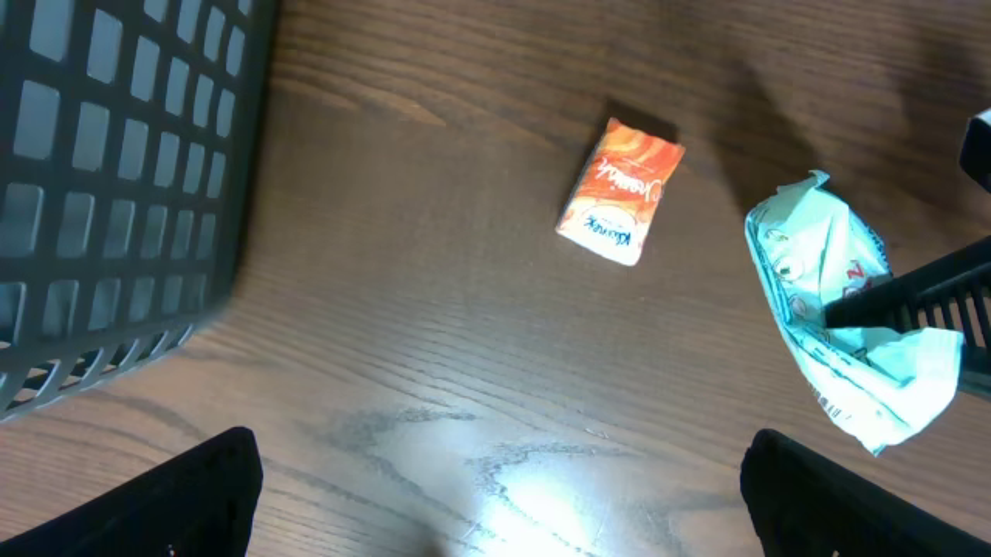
Input: Give me the side offset to the orange packet, measured from the fingertips.
Output: That's 62 mm to the right.
Input: Ignoring left-right and up-down, how far ahead of the fingers along the approach axis is the orange packet?
Output: 204 mm more.
